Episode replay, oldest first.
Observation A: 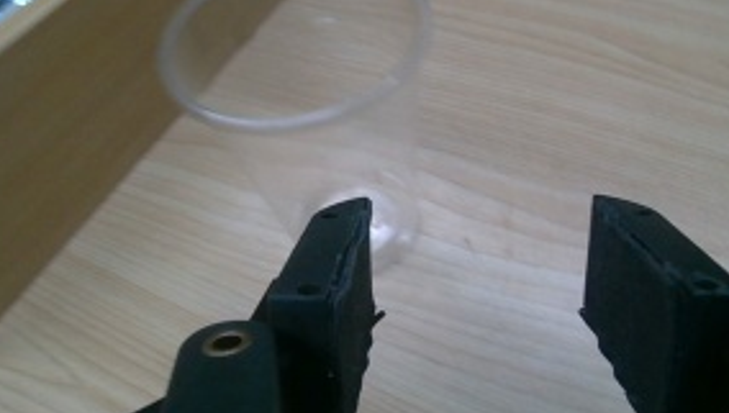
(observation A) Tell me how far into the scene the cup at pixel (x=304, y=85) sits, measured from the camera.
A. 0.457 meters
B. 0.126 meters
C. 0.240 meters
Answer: C
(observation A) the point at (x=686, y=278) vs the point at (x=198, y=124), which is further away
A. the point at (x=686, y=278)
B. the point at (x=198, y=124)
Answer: B
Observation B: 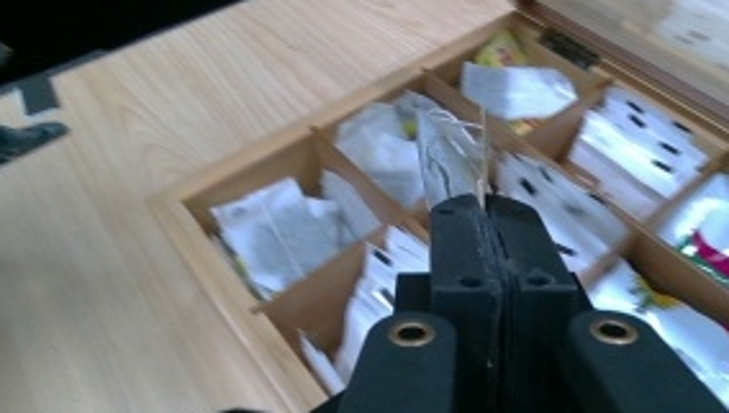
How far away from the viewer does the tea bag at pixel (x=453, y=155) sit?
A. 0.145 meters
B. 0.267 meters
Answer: A
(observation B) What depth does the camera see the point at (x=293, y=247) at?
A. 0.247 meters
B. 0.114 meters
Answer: A
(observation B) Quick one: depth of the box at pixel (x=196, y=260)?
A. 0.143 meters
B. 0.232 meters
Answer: B
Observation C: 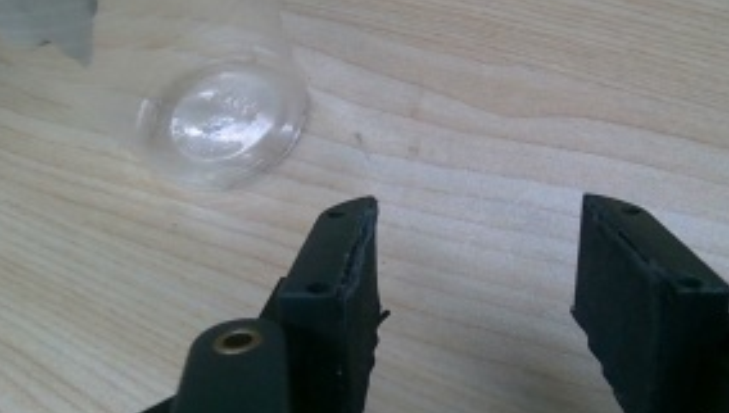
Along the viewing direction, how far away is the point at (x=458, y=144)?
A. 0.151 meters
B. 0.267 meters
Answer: A
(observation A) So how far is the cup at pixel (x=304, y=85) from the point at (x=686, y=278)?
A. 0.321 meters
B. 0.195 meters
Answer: B
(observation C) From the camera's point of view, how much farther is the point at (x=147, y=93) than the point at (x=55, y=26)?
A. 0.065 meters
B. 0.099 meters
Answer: A
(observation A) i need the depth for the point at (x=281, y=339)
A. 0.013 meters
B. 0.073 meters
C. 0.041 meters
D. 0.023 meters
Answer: B
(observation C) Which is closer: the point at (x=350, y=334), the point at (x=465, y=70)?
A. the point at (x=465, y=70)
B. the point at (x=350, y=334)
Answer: B
